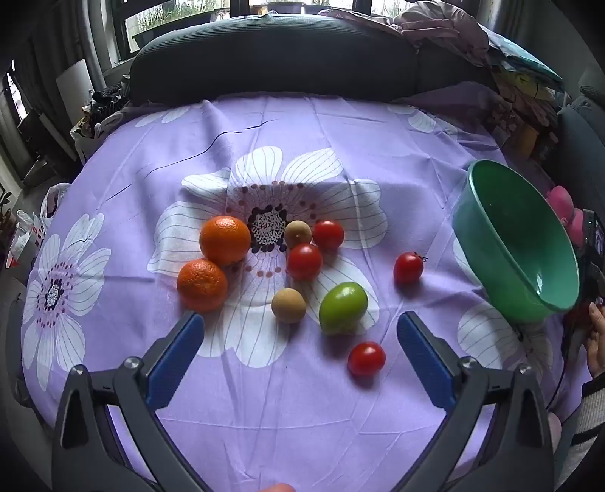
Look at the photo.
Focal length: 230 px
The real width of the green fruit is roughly 1.4 inches.
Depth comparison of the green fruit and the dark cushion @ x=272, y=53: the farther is the dark cushion.
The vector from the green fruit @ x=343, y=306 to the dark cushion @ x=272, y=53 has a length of 21.0 inches.
